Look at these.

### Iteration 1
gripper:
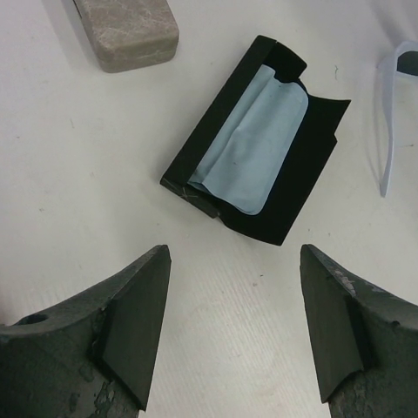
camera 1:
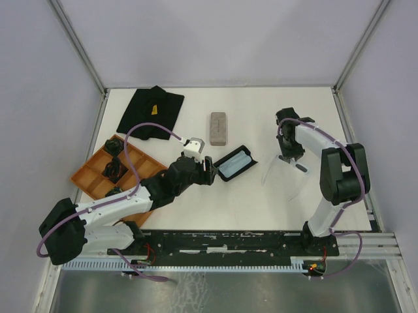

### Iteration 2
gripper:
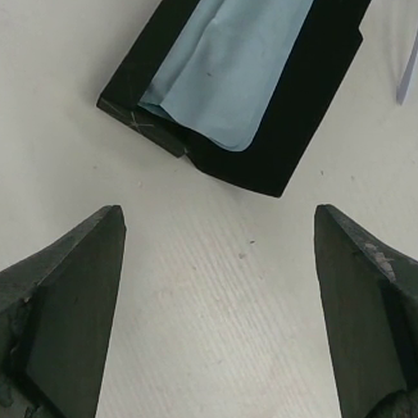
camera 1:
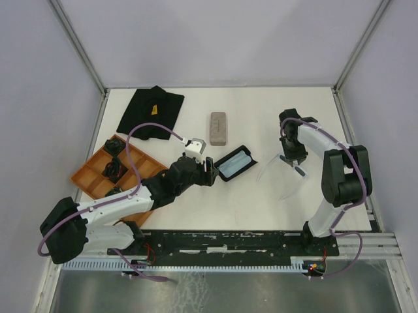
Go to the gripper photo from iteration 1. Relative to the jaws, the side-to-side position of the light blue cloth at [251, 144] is 1.4 cm to the right.
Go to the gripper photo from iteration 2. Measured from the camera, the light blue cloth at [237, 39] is 28.7 cm away.
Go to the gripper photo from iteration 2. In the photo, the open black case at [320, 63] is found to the right of the gripper.
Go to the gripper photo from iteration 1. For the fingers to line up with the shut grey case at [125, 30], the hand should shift 8.2 cm to the left.
